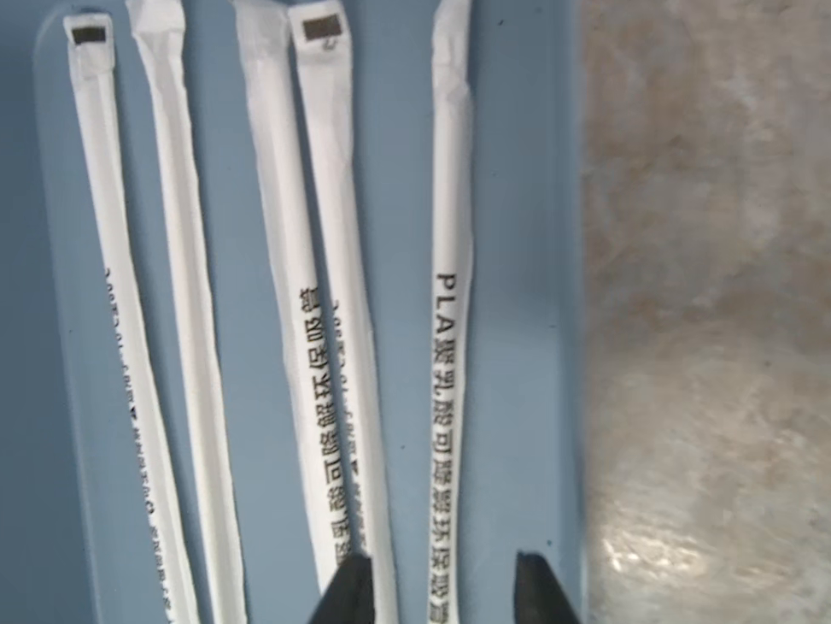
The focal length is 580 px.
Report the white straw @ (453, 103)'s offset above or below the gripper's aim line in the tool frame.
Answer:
Up by 5.7 centimetres
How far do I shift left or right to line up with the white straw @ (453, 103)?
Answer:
Left by 0.4 centimetres
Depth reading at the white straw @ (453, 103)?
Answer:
14.1 centimetres
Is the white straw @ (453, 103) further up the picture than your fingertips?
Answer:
Yes
